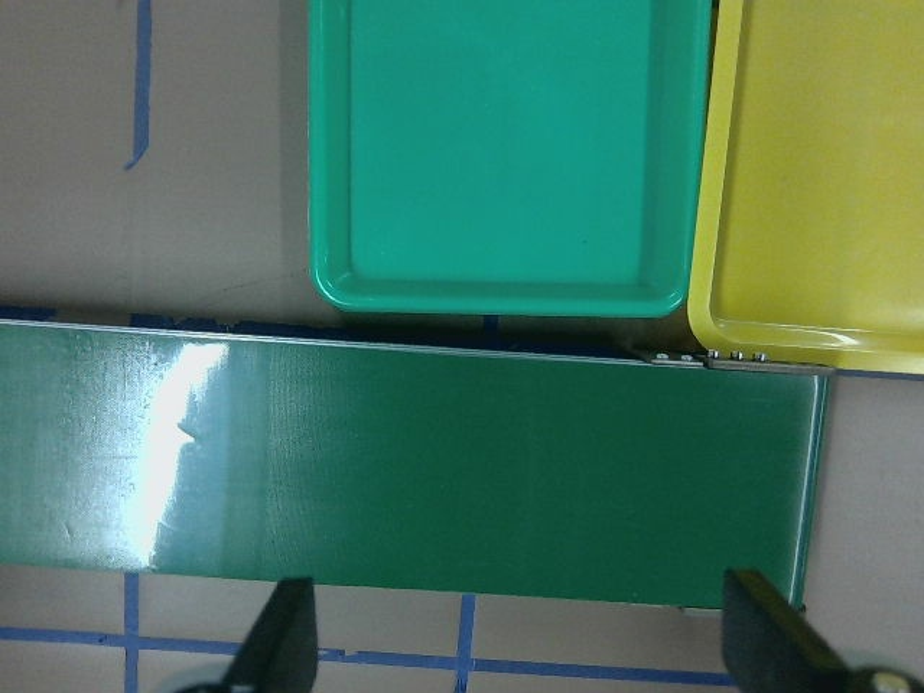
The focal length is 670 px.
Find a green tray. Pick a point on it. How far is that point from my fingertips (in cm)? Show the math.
Where the fingertips would meet: pixel (514, 588), depth ≈ 16.0 cm
Green tray: pixel (508, 145), depth ≈ 45.2 cm
Ahead = object depth - fingertip depth = 45.2 - 16.0 = 29.2 cm
Right of the fingertips ≈ 1.8 cm
Down from the fingertips ≈ -19.3 cm
Total distance = √(ahead² + right² + down²) = √(29.2² + 1.8² + (-19.3)²) = 35.0 cm
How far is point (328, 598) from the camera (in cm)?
49.2
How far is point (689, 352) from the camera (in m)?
0.47
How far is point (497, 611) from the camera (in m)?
0.49
